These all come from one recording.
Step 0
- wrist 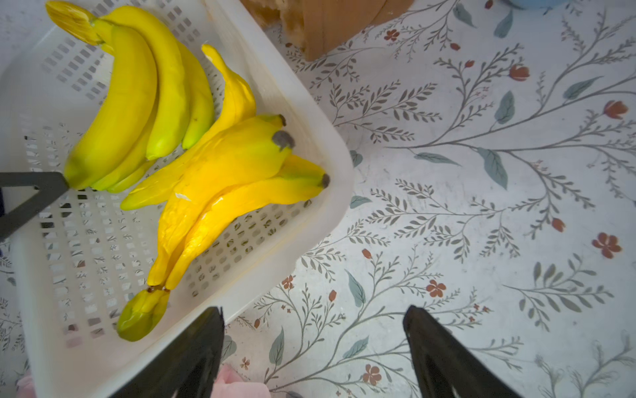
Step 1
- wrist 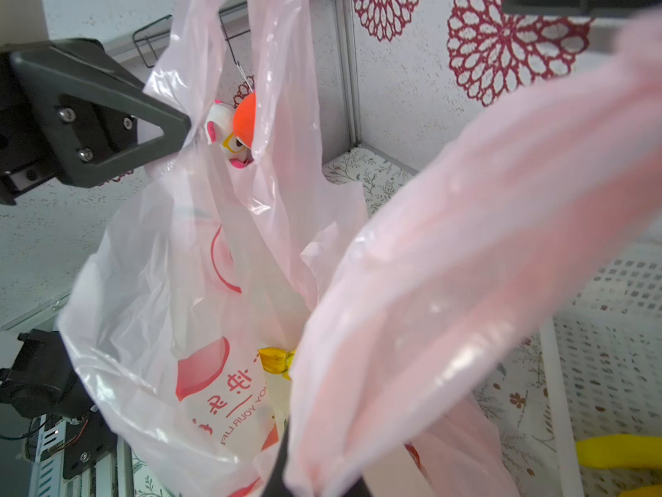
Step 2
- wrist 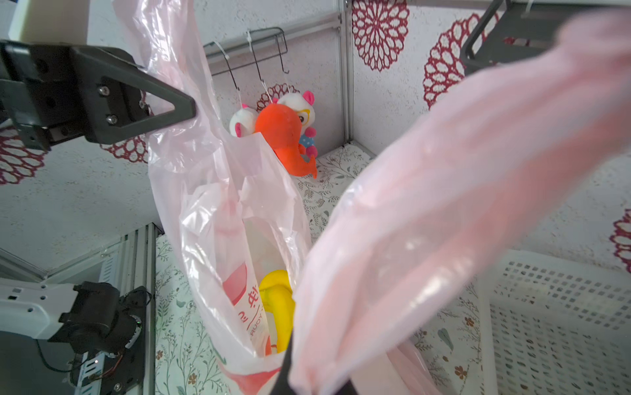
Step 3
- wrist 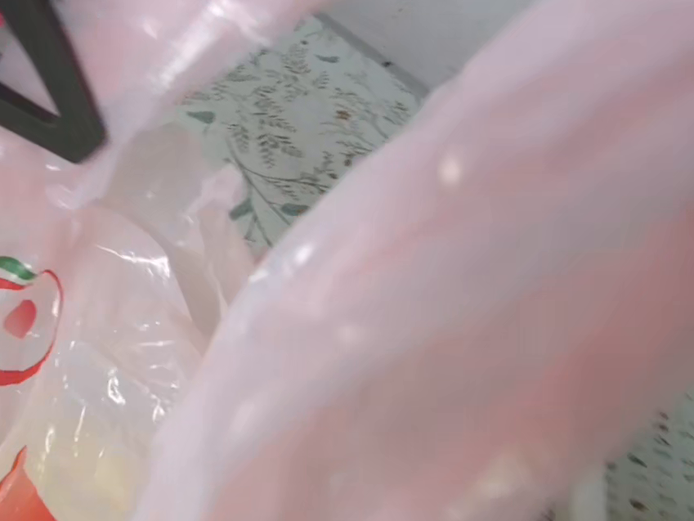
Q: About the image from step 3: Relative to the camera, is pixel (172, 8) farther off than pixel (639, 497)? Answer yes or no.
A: No
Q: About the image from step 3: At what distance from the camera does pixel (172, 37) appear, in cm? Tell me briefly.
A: 16 cm from the camera.
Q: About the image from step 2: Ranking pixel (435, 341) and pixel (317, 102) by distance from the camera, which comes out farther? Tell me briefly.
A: Pixel (317, 102).
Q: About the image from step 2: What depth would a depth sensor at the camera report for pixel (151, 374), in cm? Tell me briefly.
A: 42 cm, roughly.
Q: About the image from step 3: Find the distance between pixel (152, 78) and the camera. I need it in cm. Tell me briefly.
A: Maybe 15 cm.
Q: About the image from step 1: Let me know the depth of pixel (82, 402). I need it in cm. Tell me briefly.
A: Depth: 41 cm.
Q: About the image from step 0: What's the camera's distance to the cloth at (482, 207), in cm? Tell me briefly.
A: 20 cm from the camera.
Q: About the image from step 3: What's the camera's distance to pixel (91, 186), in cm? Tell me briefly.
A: 16 cm.
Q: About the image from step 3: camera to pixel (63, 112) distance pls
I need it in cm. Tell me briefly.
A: 14 cm from the camera.
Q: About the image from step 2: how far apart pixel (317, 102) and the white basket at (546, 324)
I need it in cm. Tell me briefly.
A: It comes to 72 cm.
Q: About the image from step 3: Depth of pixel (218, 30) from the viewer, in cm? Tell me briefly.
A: I'd estimate 16 cm.
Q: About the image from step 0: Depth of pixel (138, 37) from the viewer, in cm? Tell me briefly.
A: Roughly 20 cm.
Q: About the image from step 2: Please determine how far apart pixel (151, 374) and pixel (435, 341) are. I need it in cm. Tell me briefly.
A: Looks like 53 cm.
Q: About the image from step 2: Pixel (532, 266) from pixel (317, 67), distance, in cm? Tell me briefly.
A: Close to 66 cm.
